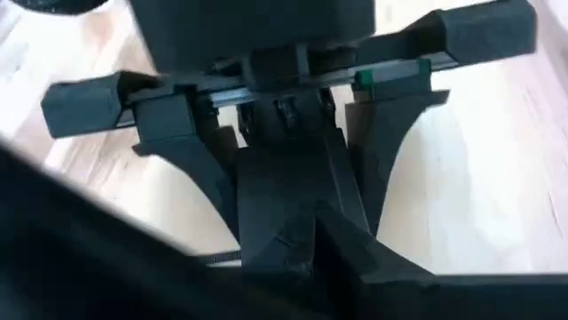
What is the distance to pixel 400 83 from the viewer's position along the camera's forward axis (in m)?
0.113

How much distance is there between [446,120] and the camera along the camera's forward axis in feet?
0.570

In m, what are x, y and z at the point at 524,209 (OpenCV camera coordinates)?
(0.122, 0.024, 0.144)

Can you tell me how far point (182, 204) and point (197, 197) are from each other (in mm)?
10

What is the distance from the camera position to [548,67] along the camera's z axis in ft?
0.579

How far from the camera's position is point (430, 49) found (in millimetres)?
102

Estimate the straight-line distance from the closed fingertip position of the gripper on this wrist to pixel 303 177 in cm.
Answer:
2.3

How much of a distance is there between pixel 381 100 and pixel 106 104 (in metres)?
0.110

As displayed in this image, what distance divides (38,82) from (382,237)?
318mm

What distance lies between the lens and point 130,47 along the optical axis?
26.0cm

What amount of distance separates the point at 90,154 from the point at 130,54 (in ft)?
0.330

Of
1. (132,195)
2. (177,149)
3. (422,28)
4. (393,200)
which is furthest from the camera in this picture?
(132,195)

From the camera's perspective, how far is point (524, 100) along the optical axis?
0.557 ft

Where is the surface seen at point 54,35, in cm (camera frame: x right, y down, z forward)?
(-23.5, -12.8, 28.9)

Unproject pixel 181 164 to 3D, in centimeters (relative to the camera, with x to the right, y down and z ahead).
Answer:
(-4.6, 0.2, 12.9)

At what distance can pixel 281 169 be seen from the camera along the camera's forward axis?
0.433 feet

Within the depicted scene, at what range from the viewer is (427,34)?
0.334 feet

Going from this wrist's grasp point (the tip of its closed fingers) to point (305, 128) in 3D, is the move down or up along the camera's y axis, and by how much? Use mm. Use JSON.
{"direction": "up", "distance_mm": 34}

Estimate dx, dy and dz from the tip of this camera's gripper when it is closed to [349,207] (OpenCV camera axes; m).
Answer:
(0.016, 0.001, 0.011)

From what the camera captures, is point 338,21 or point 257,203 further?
point 257,203

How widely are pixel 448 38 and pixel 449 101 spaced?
98 millimetres

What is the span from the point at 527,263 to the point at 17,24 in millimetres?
483

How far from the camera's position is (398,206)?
15.6 cm

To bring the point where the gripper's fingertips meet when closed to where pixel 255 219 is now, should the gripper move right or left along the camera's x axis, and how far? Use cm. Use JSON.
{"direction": "left", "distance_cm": 2.3}

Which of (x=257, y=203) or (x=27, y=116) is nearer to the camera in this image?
(x=257, y=203)

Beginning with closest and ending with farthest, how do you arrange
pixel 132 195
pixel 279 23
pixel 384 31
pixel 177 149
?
pixel 279 23 → pixel 177 149 → pixel 132 195 → pixel 384 31

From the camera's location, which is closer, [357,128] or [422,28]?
[422,28]
